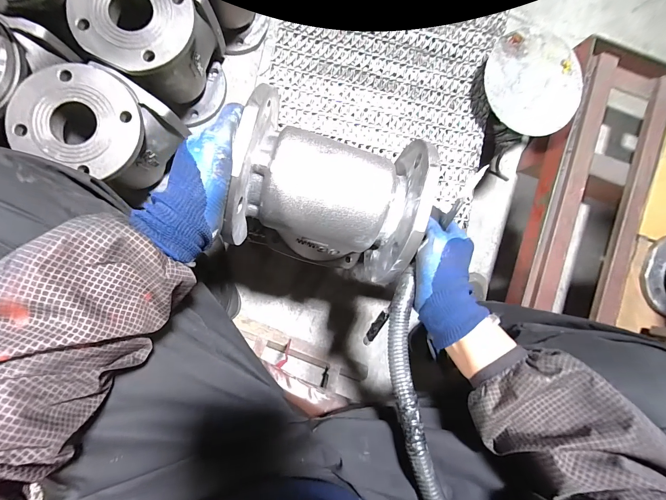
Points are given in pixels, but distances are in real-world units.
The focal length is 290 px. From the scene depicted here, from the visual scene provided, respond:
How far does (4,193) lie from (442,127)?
1.740 ft

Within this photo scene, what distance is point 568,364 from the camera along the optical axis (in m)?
0.222

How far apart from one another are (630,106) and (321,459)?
3.329ft

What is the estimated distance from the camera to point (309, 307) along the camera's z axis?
2.153 ft

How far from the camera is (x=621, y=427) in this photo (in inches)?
7.76

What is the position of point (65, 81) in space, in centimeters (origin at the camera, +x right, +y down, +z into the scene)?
(-39.6, -25.0, 43.0)

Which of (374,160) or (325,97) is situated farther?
(325,97)

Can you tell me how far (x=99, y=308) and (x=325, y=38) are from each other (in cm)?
49.2

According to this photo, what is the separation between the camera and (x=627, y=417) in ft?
0.654

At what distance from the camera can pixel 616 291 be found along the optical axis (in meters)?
0.615

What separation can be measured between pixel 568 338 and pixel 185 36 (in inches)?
25.89

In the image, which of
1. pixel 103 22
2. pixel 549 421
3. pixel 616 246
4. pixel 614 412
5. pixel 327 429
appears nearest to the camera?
pixel 614 412

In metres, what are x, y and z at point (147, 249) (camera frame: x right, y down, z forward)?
(-0.129, 0.000, 0.202)

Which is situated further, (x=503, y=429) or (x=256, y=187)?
(x=256, y=187)

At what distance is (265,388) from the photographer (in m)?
0.340

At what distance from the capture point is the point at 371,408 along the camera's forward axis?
0.338 meters

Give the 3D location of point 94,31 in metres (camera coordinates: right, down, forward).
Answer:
(-0.355, -0.326, 0.432)

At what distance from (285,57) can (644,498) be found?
0.604 meters

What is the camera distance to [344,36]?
0.473m

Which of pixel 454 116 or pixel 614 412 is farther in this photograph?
pixel 454 116

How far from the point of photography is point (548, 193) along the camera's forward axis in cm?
57.4

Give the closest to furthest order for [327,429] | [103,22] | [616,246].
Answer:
[327,429], [103,22], [616,246]

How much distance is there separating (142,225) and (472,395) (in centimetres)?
31.3
